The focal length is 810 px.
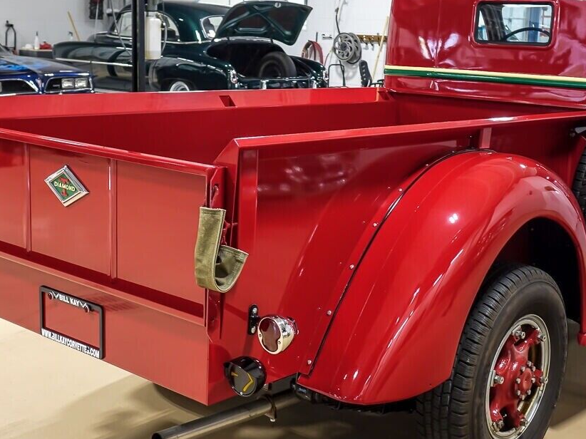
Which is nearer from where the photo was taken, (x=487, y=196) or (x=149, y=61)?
(x=487, y=196)

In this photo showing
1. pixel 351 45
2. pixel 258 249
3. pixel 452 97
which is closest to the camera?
pixel 258 249

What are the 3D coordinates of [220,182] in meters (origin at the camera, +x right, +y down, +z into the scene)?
(-0.18, -0.09, 1.97)

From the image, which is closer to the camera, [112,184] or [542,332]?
[112,184]

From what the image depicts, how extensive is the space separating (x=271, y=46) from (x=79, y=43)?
2916 mm

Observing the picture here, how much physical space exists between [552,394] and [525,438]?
201mm

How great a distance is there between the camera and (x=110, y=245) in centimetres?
230

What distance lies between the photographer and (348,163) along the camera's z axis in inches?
90.5

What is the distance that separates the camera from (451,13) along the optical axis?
4.10 metres

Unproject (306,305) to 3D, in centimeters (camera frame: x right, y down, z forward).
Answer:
(4, 24, 225)

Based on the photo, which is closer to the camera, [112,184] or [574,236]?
[112,184]

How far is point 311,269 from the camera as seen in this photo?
226 cm

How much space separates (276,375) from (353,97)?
2.57m

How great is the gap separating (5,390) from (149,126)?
1263 mm

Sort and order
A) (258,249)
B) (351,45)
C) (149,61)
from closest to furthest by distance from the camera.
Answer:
1. (258,249)
2. (149,61)
3. (351,45)

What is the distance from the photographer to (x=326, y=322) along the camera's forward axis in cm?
230

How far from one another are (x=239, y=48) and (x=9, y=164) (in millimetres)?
9597

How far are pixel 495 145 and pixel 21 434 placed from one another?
2036 millimetres

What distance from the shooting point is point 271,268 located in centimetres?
212

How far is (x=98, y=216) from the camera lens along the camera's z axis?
2318mm

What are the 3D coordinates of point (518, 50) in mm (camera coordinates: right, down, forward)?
(1083, -813, 3894)

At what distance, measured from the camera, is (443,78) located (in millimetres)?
4171

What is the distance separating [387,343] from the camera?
2212 millimetres
